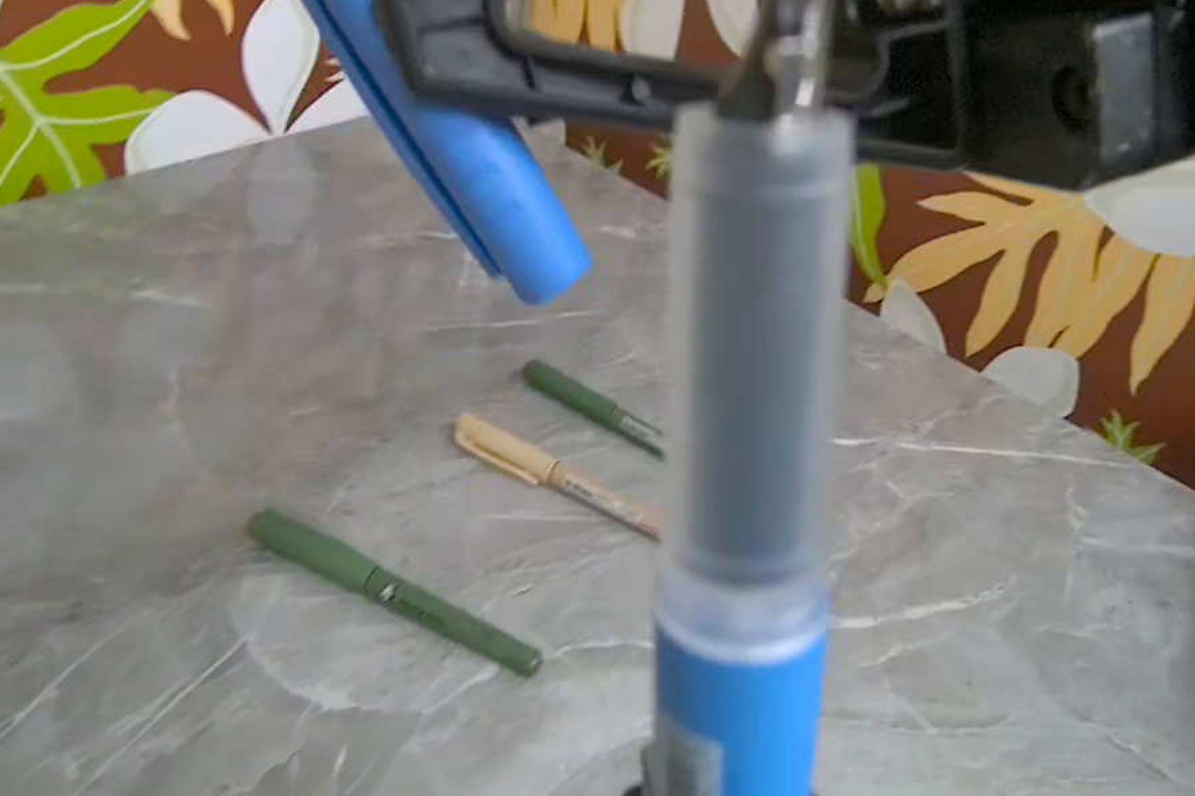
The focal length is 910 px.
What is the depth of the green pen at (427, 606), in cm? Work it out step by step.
Actual size ≈ 13.9 cm
Edge pixels: (250, 518), (541, 663)
Size in pixels = √((541 - 250)² + (663 - 518)²) = 325 px
Distance = focal length · actual size / size in pixels = 910 · 13.9 / 325 = 38.9 cm
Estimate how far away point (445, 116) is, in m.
0.123
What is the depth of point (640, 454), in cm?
50.1
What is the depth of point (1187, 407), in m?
0.656
